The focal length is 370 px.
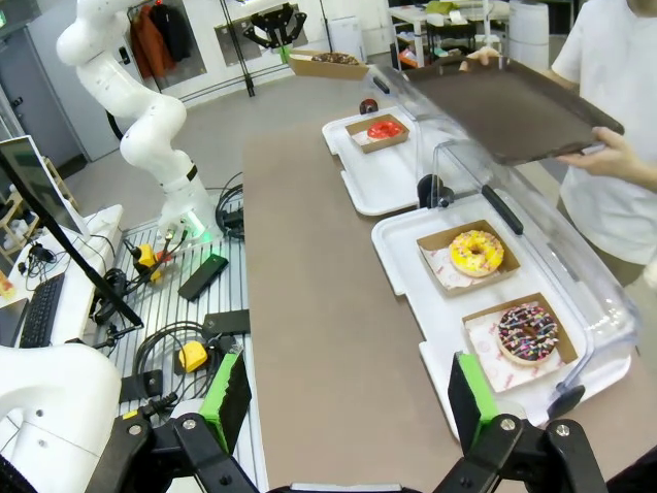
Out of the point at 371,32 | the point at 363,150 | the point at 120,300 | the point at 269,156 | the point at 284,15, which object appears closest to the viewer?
the point at 284,15

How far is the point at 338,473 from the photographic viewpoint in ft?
1.42

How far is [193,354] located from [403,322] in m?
0.46

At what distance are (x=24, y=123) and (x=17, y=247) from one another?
2.53m

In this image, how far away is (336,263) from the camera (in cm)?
70.4

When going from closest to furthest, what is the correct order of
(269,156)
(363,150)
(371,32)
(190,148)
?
(363,150)
(269,156)
(190,148)
(371,32)

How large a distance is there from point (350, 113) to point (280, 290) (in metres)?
0.70

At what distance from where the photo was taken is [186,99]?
3.99 metres

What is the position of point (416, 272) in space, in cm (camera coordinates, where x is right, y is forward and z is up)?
(15.2, 63.6, -4.5)

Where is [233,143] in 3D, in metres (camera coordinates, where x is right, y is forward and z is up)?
(-0.803, 3.025, 0.872)

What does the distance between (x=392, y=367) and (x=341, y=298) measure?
0.525 ft

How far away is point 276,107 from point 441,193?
3071 mm

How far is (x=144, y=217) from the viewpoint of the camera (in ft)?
8.67

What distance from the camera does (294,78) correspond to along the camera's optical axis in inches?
155.89

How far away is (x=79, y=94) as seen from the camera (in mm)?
3360

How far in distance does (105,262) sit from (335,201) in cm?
76.8

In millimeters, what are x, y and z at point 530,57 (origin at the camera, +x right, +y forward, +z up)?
(1767, 2650, 1671)

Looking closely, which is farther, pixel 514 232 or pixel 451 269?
pixel 451 269

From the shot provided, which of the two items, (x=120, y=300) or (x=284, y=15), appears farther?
(x=120, y=300)

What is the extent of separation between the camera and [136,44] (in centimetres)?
326.1

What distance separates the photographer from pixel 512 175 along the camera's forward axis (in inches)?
19.82

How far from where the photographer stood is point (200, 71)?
3.82 m

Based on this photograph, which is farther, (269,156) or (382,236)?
(269,156)
